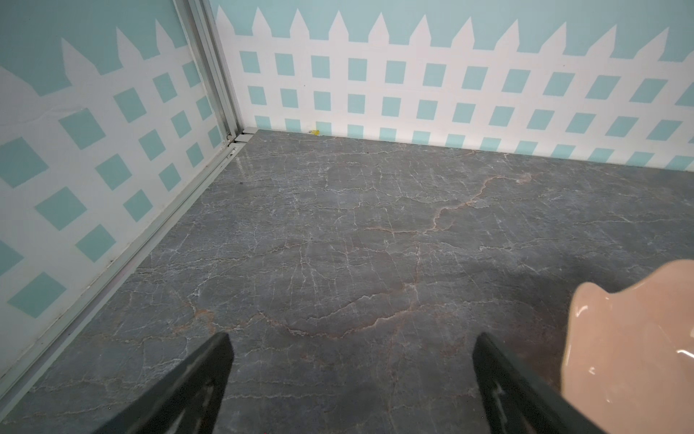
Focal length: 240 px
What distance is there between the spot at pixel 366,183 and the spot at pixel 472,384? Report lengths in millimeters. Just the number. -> 225
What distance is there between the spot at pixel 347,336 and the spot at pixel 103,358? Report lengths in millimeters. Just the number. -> 180
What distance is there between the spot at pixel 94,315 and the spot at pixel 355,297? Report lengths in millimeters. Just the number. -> 216
